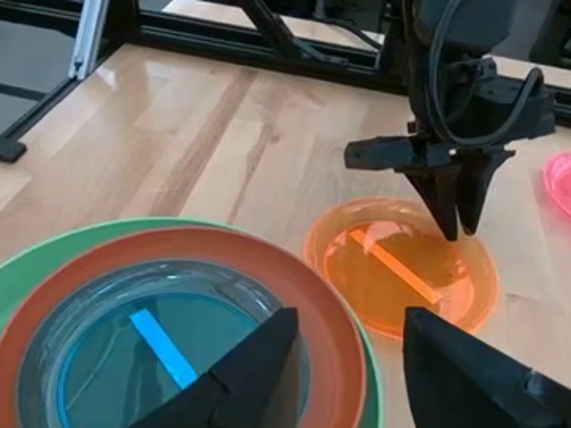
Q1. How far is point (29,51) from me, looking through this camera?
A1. roughly 244.6 centimetres

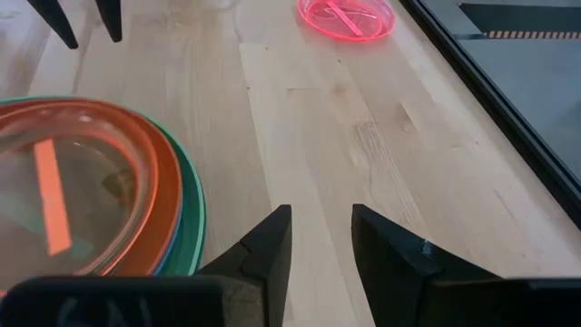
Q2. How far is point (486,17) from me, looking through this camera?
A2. roughly 238.1 centimetres

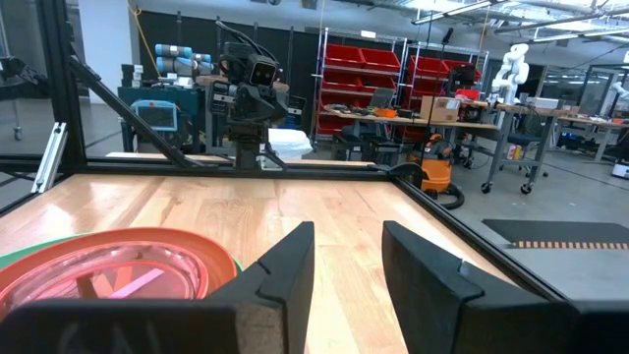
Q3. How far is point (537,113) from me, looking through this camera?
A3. roughly 337.7 centimetres

